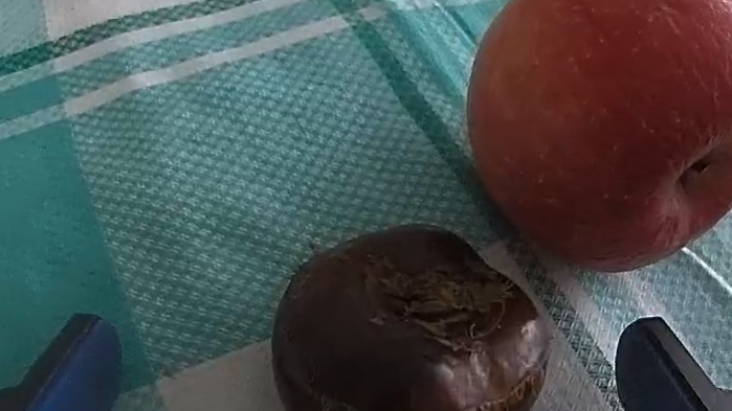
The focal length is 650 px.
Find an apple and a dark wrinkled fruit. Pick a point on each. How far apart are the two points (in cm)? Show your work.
Apple: at (627, 85), depth ~ 10.1 cm
Dark wrinkled fruit: at (406, 354), depth ~ 9.4 cm
Offset in the image plane ~ 5.6 cm
Depth offset = 10.1 - 9.4 = 0.7 cm
Distance = sqrt(offset in the image plane**2 + depth offset**2) = sqrt(5.6**2 + 0.7**2) = 5.6 cm
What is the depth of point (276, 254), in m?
0.132
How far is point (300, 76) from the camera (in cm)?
16.3
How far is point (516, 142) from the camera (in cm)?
11.4
